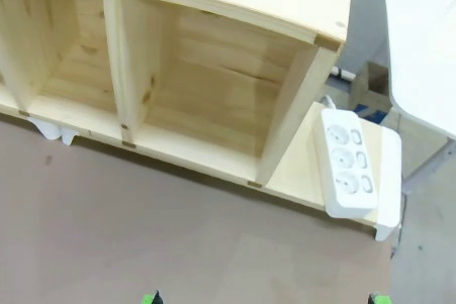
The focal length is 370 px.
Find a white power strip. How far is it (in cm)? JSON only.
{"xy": [343, 155], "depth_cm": 54.0}
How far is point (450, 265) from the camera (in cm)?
169.7
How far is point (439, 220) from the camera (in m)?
1.799
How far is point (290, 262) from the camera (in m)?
0.551
